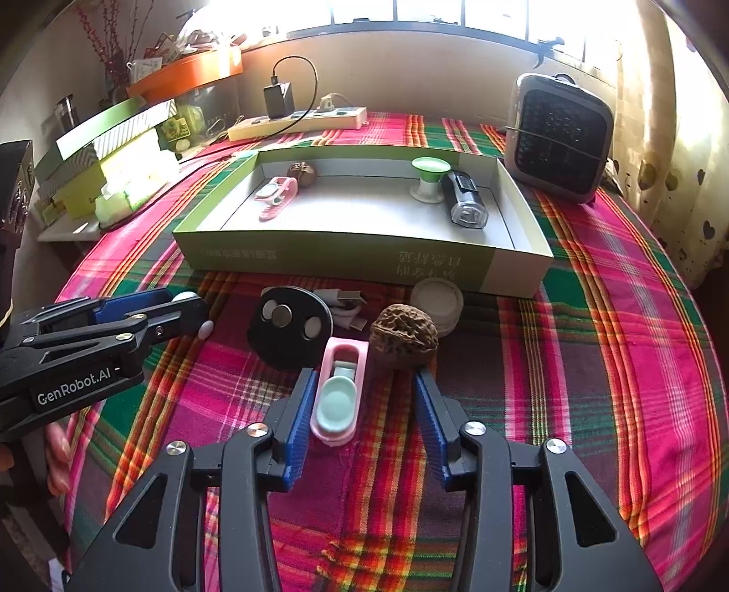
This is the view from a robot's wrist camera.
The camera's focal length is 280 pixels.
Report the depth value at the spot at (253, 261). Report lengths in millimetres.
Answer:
167mm
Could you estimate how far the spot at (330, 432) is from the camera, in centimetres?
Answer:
9.7cm
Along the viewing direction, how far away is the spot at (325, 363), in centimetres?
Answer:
11.4cm
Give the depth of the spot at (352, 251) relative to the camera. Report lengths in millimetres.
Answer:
148mm
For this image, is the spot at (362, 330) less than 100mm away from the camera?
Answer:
No
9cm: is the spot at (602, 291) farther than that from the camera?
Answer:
Yes
